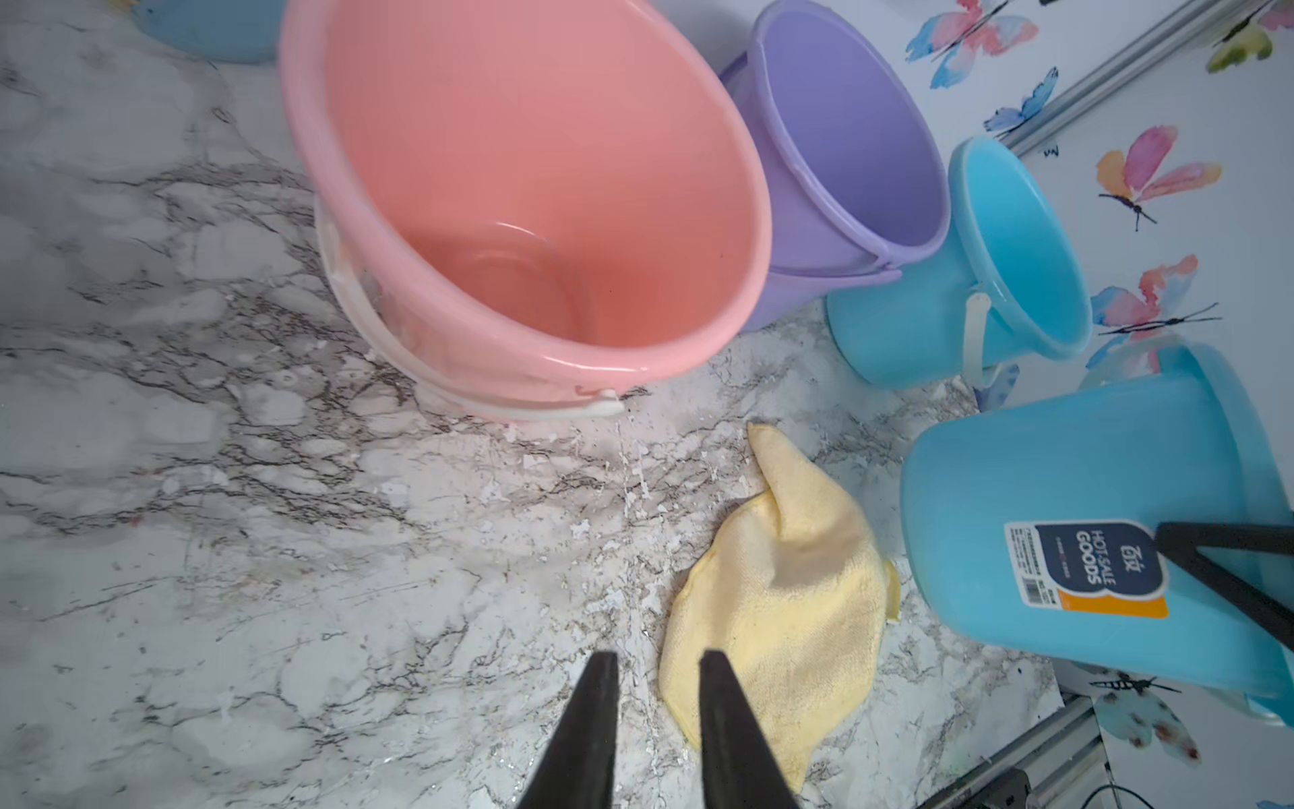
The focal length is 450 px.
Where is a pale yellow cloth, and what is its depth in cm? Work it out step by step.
Pixel: (777, 595)
Edge pixels: (691, 570), (878, 650)
Span in the image = sqrt((878 - 691)^2 + (650 - 570)^2) = 203 px
Real span ≈ 14.9 cm
Distance from the camera = focal length * real span / span in the image = 450 * 14.9 / 203 = 33.0 cm
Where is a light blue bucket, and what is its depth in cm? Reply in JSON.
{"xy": [1086, 476], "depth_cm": 25.8}
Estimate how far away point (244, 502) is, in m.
0.257
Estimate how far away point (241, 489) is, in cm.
25.8
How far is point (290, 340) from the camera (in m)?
0.287
